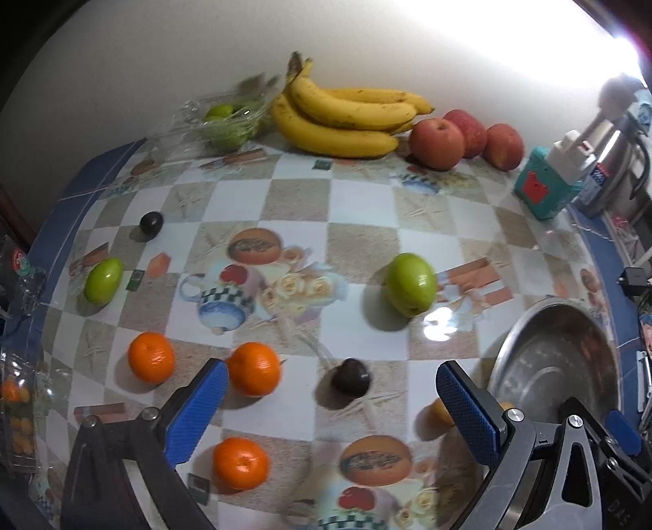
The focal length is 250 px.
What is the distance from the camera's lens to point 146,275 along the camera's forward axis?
204 mm

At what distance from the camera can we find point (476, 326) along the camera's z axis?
18.9 centimetres

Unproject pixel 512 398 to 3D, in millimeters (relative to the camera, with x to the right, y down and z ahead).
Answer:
(158, 96, 159)

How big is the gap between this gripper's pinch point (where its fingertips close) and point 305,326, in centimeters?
6.1

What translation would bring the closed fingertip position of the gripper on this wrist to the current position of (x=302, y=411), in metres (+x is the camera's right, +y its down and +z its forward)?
(-0.019, 0.052, 0.029)

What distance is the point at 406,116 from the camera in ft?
0.81

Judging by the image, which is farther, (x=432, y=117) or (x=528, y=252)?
(x=432, y=117)

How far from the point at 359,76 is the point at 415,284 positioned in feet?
1.14

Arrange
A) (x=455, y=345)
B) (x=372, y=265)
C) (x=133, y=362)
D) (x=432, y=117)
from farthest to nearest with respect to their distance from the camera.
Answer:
(x=432, y=117)
(x=372, y=265)
(x=455, y=345)
(x=133, y=362)

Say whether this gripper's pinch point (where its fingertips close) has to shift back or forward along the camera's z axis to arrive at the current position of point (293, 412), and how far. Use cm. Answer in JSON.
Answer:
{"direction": "forward", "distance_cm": 2.8}

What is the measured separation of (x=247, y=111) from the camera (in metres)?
0.28

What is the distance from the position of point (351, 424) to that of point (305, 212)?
0.628 ft

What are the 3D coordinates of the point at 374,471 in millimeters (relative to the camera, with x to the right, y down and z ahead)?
(31, 129, 139)

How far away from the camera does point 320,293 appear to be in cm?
20.0

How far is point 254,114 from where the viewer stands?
25.0 centimetres

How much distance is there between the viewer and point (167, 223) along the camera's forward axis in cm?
23.2

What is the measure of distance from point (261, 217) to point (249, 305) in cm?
9.2

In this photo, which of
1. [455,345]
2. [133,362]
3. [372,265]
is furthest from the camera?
[372,265]

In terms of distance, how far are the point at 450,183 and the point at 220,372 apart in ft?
1.03

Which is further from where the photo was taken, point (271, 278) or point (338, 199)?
point (338, 199)

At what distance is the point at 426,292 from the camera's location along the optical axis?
0.17 metres

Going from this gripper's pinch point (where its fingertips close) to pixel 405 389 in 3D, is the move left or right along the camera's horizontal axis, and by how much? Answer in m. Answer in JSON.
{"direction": "right", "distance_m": 0.056}

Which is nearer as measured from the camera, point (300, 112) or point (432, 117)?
point (300, 112)

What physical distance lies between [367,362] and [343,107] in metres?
0.27

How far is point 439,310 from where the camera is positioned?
0.643 ft

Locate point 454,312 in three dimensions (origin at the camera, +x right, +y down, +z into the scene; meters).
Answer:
(0.106, 0.022, 0.195)

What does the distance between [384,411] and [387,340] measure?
5.4 cm
